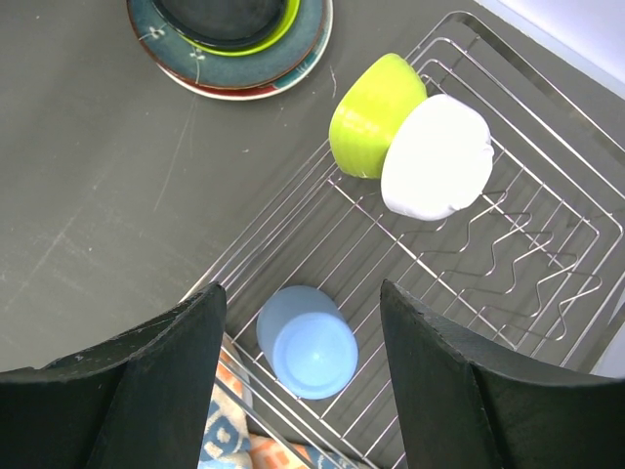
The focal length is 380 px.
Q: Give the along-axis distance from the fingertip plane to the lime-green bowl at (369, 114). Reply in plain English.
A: Measured along the approach axis, the fingertips are short of the lime-green bowl at (369, 114) by 0.189 meters.
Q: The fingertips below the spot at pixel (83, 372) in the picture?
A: No.
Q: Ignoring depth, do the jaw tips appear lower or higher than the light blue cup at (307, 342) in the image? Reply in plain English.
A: The jaw tips are higher in the image.
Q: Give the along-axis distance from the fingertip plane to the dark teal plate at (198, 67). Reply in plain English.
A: Measured along the approach axis, the fingertips are short of the dark teal plate at (198, 67) by 0.320 meters.
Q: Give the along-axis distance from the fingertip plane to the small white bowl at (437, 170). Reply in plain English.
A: Measured along the approach axis, the fingertips are short of the small white bowl at (437, 170) by 0.152 meters.
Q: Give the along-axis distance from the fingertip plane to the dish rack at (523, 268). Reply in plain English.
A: Measured along the approach axis, the fingertips are short of the dish rack at (523, 268) by 0.179 meters.
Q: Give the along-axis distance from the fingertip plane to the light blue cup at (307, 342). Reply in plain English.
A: Measured along the approach axis, the fingertips are short of the light blue cup at (307, 342) by 0.035 meters.
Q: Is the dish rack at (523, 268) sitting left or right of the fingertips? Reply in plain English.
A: Aligning the TCP with the dish rack at (523, 268) requires a shift to the right.
